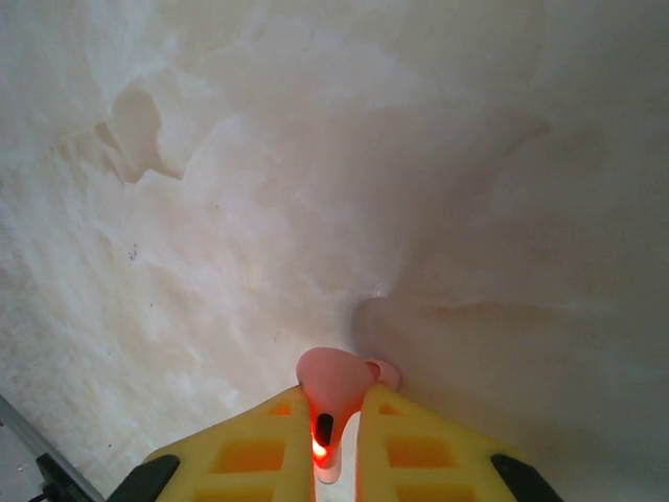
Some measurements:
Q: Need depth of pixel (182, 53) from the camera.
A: Roughly 0.099m.
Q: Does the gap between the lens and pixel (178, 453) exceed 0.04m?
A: yep
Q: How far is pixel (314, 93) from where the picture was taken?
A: About 0.081m.
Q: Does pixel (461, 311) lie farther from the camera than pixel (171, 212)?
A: nope
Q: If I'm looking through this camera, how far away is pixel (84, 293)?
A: Looks like 0.198m.
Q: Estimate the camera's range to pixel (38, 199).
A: It's roughly 0.192m from the lens.
